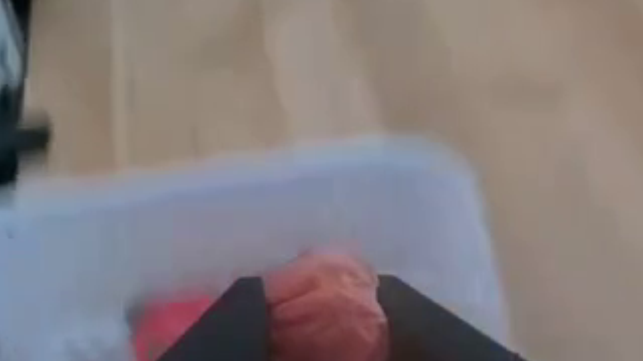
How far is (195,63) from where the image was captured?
37.9cm

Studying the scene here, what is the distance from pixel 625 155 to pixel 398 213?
0.458 feet

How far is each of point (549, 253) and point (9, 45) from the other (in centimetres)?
33.6

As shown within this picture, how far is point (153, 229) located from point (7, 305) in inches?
3.37

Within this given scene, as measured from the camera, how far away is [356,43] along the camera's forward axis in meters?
0.368

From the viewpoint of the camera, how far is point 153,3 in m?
0.420

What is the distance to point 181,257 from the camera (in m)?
0.266

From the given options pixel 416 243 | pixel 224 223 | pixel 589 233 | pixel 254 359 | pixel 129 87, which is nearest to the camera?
pixel 254 359

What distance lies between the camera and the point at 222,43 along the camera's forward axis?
38.5 centimetres

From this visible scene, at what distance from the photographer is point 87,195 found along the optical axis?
0.241 metres

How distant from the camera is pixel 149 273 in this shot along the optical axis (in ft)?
0.901

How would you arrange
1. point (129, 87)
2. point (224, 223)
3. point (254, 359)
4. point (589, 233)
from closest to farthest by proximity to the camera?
point (254, 359) < point (224, 223) < point (589, 233) < point (129, 87)

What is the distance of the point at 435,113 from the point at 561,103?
0.059 meters

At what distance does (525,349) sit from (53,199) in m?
0.191

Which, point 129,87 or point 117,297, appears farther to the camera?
point 129,87

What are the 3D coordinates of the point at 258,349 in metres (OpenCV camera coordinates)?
(-0.008, 0.021, 0.081)

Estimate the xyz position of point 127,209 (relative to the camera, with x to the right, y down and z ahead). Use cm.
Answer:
(-7.6, 1.1, 24.8)

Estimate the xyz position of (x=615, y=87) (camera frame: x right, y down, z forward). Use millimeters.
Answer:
(139, -44, 323)

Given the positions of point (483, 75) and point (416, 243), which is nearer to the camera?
point (416, 243)

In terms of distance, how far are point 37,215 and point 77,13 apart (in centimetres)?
22.9

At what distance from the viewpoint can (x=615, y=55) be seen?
0.335 meters

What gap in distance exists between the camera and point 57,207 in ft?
0.797
